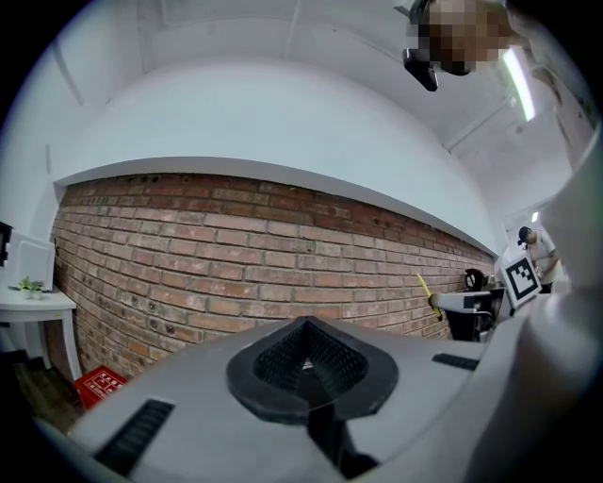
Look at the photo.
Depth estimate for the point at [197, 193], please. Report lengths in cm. Looks like 48.0 cm.
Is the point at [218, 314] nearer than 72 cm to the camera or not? yes
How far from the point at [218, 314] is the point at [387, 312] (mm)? Close to 681 mm.
